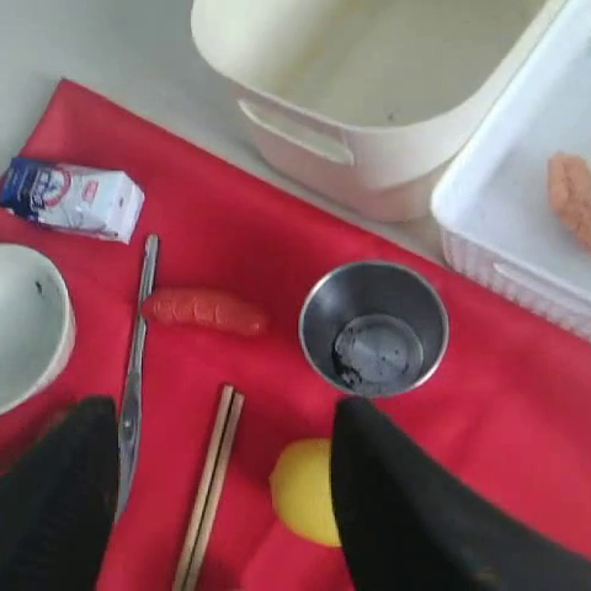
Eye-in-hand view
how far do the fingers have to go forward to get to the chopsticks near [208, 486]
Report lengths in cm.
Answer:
22.4
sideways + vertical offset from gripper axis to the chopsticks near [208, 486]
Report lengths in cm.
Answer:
left 0.8, down 19.8
